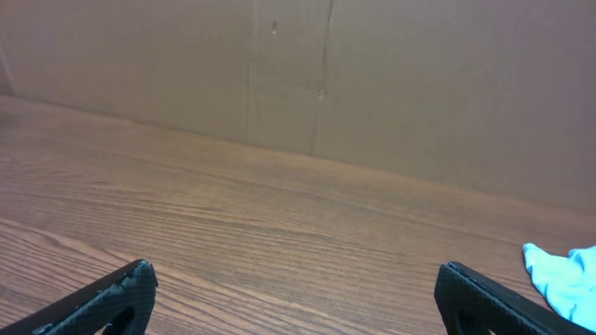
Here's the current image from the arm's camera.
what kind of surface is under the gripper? a brown wood-grain surface
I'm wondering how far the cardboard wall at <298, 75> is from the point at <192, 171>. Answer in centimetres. 26.9 cm
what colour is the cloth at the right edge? light blue
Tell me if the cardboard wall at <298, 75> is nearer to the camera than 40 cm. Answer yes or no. no
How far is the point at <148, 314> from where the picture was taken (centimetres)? 9.2 cm
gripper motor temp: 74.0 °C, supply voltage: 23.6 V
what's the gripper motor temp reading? The gripper motor temperature reads 74.0 °C.
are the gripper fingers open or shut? The gripper fingers are open, with a wide gap between them.
